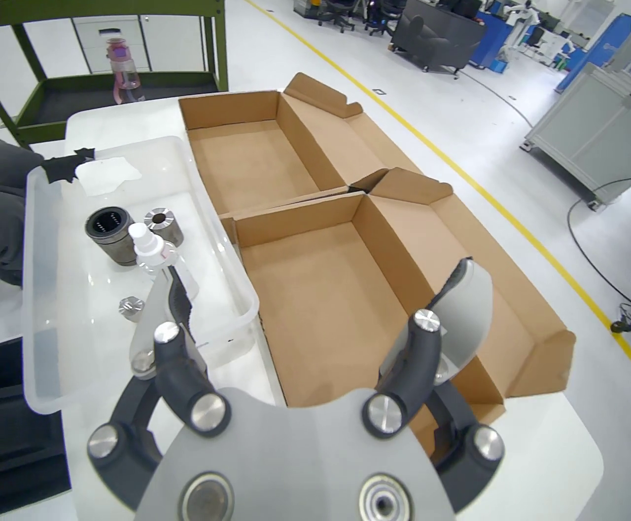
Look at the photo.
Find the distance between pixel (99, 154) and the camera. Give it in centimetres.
30.7 centimetres
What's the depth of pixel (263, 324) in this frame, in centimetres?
31.5 centimetres
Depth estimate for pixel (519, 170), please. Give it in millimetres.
1940 millimetres
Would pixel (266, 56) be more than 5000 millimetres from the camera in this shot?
no
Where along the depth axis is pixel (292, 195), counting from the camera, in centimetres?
44.4 centimetres
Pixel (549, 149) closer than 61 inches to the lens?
no
